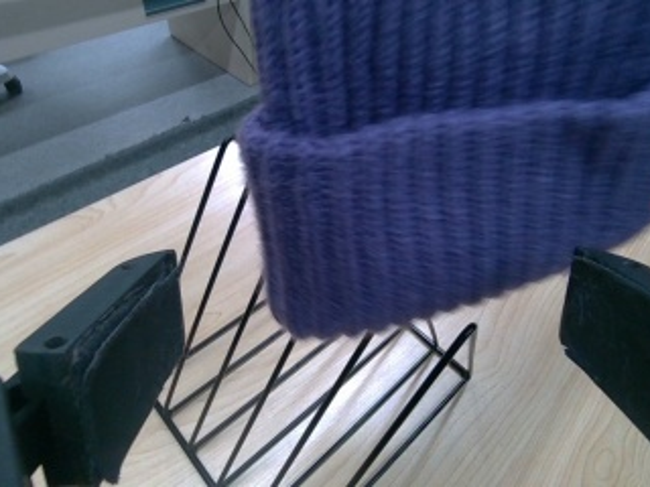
Prompt: Give a pixel on a rack, and its distance along the optical axis in metres.
Response: x=321, y=396, 0.32 m

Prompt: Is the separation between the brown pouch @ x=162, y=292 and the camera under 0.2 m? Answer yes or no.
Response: I don't see a brown pouch.

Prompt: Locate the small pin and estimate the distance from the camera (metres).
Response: I can't see the small pin here.

